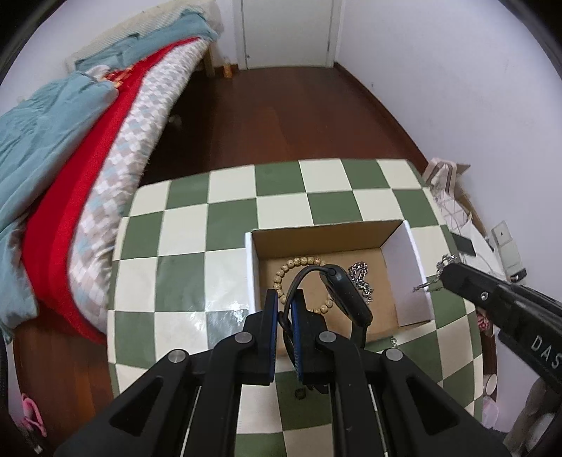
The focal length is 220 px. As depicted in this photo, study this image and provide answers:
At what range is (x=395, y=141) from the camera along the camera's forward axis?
1.109 m

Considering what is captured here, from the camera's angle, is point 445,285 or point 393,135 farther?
point 393,135

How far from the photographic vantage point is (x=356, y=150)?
103.5 cm

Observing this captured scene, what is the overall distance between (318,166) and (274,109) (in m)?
1.107

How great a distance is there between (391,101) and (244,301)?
147.7 cm

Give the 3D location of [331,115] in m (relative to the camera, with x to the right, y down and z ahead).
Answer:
(0.307, -0.783, 1.190)

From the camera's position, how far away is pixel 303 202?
0.318 meters

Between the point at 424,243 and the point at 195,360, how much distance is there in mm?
343

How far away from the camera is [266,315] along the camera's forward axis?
96 millimetres

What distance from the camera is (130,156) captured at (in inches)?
15.26

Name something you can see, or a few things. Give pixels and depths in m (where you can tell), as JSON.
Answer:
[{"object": "black smartwatch", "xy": [346, 295], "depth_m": 0.100}, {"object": "green-and-cream checked table", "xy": [190, 274], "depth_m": 0.265}, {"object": "open cardboard box", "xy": [252, 277], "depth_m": 0.192}, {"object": "silver chain", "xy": [362, 281]}, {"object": "wooden bead bracelet", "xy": [299, 263]}, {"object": "small dark ring", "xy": [300, 394]}]

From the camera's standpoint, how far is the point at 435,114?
746 mm

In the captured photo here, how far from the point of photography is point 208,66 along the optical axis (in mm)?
1438

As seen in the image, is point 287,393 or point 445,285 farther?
point 287,393

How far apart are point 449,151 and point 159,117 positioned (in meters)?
1.193

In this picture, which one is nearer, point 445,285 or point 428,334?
point 445,285

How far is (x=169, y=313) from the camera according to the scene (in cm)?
24.0

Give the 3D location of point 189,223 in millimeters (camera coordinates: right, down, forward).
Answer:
(-139, -21, 300)
